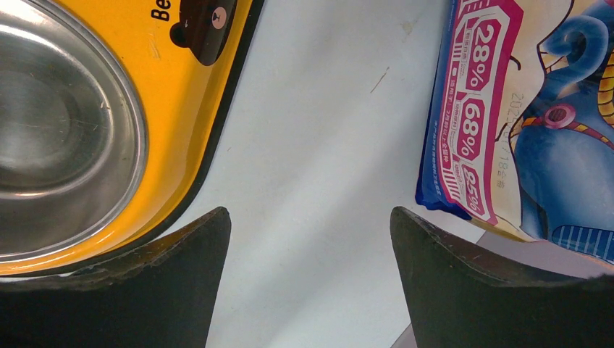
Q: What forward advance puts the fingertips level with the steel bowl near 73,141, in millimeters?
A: about 54 millimeters
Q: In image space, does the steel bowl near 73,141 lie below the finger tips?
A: no
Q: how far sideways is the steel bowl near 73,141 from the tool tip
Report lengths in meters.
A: 0.144 meters left
